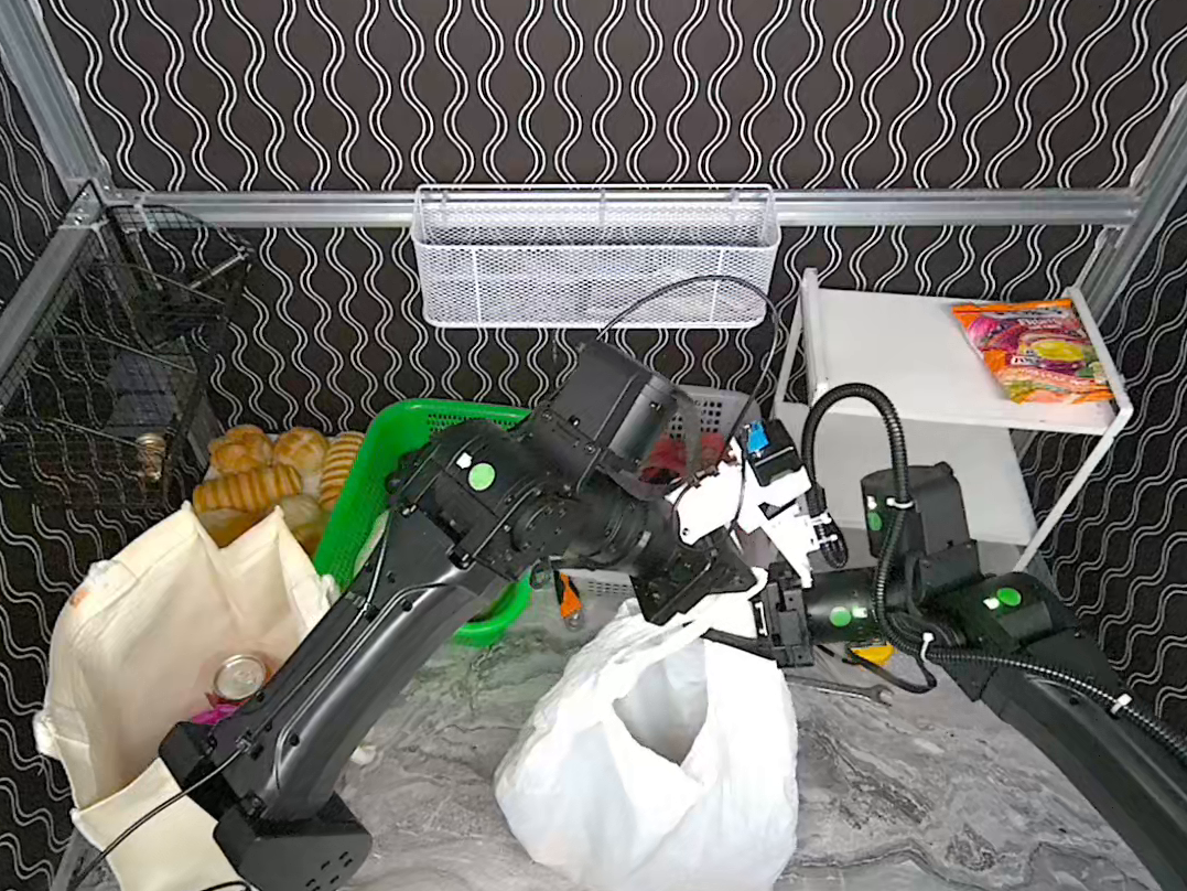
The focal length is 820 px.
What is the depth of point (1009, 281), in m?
1.043
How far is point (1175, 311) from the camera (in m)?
0.907
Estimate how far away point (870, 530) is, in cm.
61.1
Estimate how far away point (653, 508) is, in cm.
53.8
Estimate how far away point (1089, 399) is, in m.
0.800
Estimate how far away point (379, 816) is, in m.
0.888
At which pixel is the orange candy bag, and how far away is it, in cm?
(1040, 352), 81.2 cm
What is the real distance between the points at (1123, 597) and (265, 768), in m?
0.992
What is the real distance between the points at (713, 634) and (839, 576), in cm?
11.0
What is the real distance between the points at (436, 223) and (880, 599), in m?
0.649
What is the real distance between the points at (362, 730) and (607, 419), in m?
0.225
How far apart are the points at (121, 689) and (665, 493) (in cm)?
56.7
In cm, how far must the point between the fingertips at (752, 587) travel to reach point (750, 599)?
2.1
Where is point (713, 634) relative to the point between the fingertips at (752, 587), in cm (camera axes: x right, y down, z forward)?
-2.0, 4.2, 5.4
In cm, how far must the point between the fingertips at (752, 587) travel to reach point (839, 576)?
7.3
